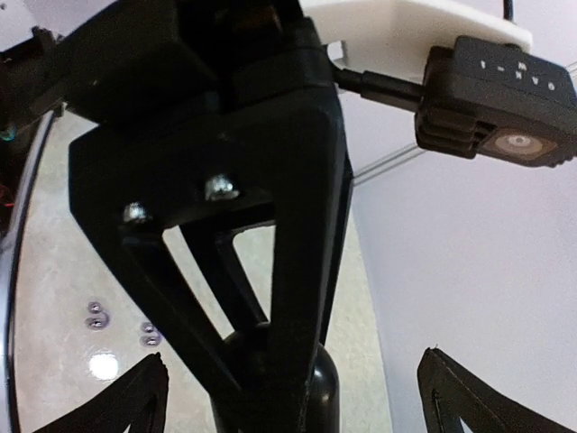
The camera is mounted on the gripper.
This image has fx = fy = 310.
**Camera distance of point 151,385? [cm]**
8.1 centimeters

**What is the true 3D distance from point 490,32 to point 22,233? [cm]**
37.7 centimeters

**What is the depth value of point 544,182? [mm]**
511 millimeters

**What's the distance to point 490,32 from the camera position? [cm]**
5.6 centimeters

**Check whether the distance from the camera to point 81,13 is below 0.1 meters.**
no

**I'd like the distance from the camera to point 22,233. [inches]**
9.2 inches

